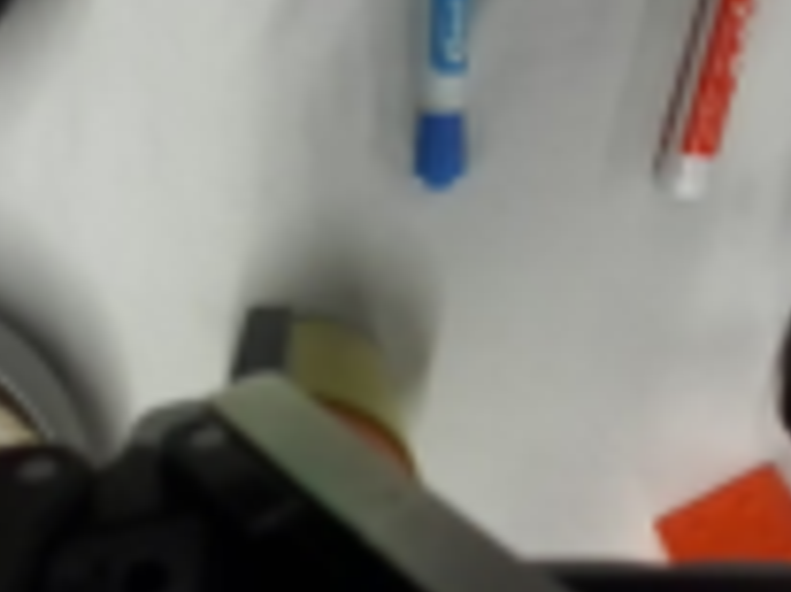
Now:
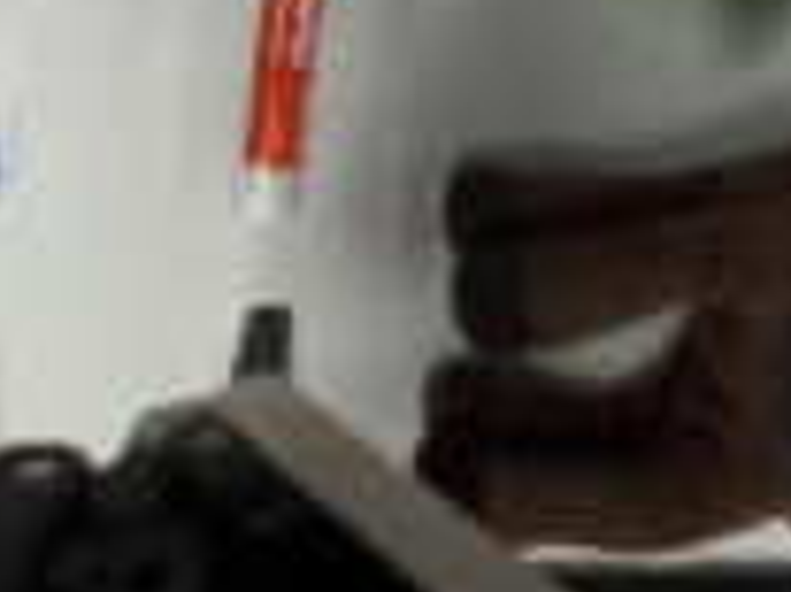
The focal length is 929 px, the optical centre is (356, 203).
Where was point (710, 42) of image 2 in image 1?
out of view
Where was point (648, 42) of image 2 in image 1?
out of view
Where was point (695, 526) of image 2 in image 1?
out of view
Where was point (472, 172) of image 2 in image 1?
out of view
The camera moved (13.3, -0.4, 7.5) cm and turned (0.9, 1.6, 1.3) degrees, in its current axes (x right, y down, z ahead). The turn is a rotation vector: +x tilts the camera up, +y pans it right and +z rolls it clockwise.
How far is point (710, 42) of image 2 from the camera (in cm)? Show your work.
Match in image 1: out of view, so can't triangulate
Depth ≈ 25.8 cm
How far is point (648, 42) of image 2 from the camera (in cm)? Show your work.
Match in image 1: out of view, so can't triangulate
Depth ≈ 25.8 cm
